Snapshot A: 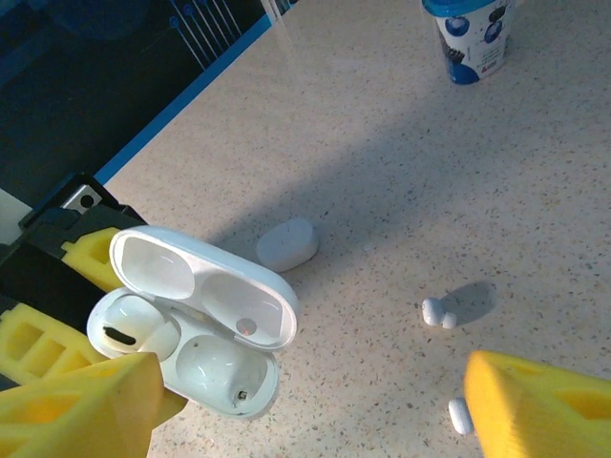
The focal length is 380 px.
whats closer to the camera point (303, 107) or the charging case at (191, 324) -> charging case at (191, 324)
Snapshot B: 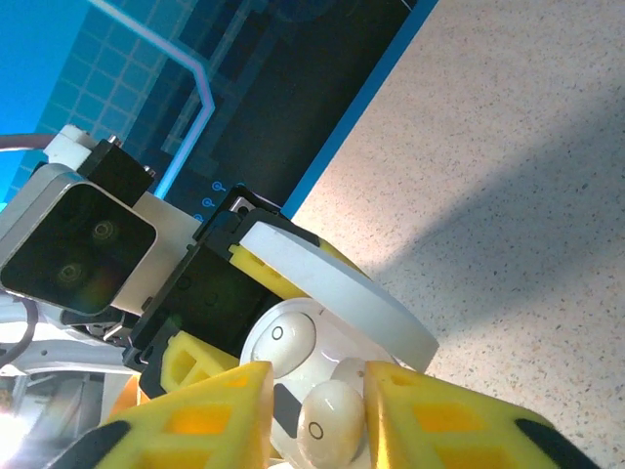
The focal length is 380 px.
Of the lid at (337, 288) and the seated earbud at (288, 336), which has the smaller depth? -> lid
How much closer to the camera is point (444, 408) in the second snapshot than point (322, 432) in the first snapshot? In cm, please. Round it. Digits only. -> 20
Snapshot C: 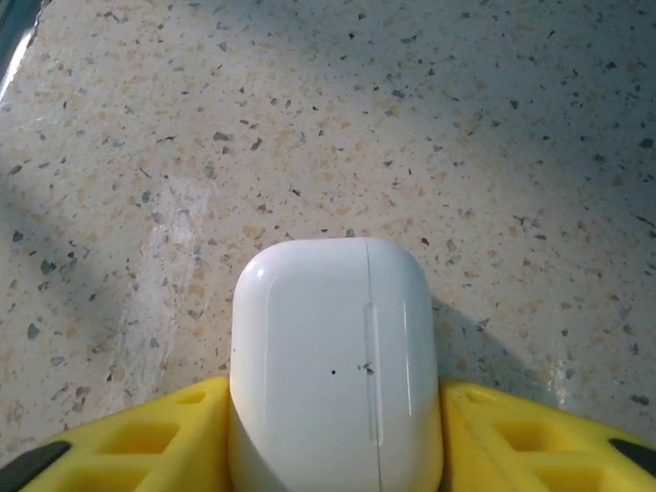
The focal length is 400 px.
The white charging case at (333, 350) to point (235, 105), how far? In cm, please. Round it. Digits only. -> 8
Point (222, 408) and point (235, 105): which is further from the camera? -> point (235, 105)
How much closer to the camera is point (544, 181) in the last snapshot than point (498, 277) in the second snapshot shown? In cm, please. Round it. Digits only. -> 24
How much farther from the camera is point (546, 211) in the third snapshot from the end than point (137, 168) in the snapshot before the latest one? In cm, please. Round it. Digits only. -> 15
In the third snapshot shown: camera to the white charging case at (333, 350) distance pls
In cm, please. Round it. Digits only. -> 8
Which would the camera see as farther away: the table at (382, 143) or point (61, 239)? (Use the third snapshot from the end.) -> table at (382, 143)
